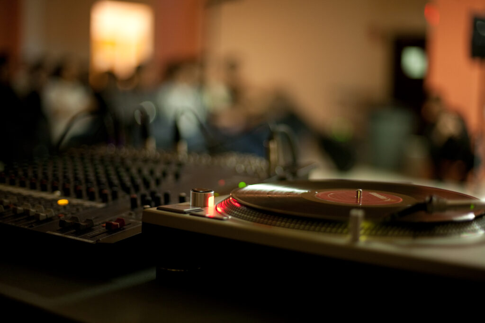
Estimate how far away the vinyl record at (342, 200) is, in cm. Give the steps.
Endpoints: (231, 197), (476, 203)
Physical size ≈ 35.9 cm
Apparent size = √((476 − 231)² + (203 − 197)²) = 245 px
Focal length ≈ 470 px
Distance from the camera = focal length × physical size / apparent size = 470 × 35.9 / 245 = 68.9 cm
